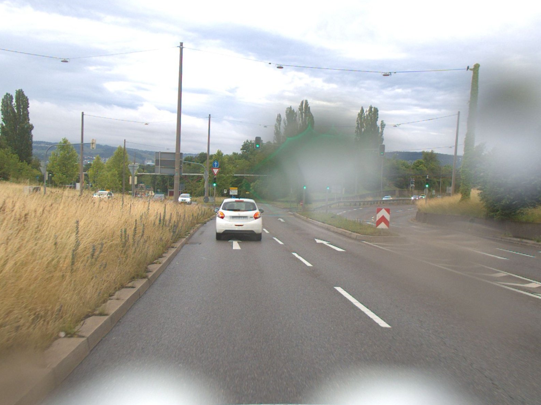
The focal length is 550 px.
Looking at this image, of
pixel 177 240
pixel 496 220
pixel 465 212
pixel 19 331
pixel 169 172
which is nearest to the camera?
pixel 19 331

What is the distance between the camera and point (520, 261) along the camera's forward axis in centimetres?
1533

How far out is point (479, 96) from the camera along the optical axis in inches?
1671

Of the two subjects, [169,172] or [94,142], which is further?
[94,142]

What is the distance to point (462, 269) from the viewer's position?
12670 millimetres

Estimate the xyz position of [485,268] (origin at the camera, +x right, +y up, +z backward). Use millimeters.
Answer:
(5007, -1458, -12977)

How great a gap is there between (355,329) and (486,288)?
4358 millimetres

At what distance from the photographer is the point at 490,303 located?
848 cm

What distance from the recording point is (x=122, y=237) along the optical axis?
1120cm

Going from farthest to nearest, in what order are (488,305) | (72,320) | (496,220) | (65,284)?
(496,220) > (488,305) > (65,284) > (72,320)

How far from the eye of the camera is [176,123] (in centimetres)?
4006

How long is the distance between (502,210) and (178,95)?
75.6 ft

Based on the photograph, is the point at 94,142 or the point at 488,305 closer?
the point at 488,305

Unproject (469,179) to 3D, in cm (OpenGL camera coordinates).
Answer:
(1313, 143, -3673)

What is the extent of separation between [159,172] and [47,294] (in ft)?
116

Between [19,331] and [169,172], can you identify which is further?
[169,172]

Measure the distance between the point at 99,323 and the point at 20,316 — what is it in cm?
140

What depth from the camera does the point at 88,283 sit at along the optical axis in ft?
23.4

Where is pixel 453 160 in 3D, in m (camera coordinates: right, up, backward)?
(21.66, 4.69, -65.72)

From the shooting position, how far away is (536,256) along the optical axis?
17.4 metres

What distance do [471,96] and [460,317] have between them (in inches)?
1512

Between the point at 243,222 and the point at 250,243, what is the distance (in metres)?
1.04

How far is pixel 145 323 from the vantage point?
670 centimetres
